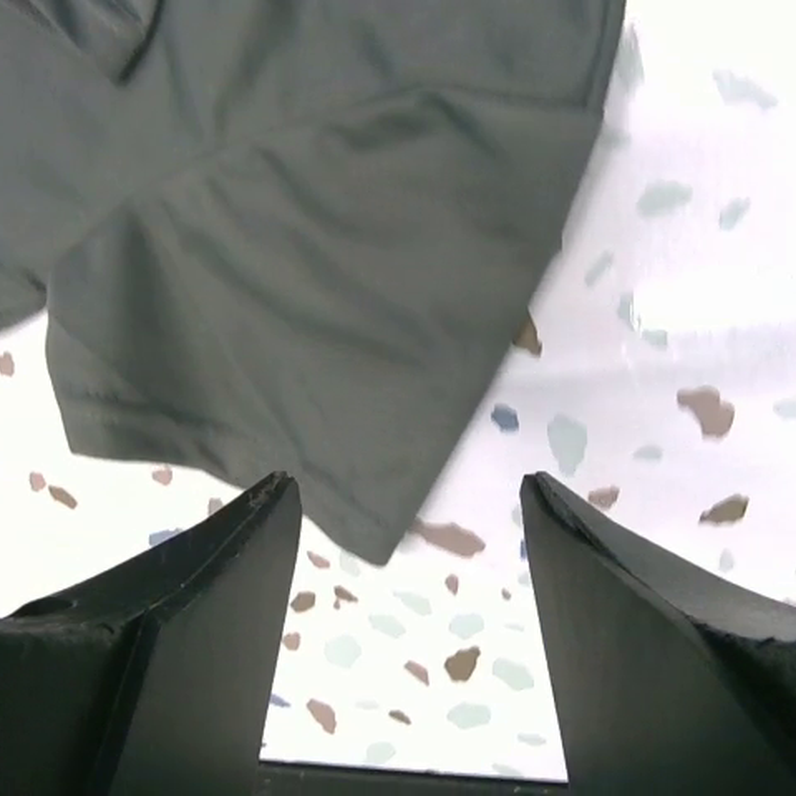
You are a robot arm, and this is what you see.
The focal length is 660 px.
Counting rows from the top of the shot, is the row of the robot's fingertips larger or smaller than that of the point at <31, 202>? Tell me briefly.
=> The row number is larger for the robot's fingertips.
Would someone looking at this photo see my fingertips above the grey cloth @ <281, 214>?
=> No.
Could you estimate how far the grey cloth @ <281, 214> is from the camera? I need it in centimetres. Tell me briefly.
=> Around 20 cm.
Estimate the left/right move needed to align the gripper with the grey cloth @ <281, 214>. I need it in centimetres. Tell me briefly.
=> 4 cm to the left.
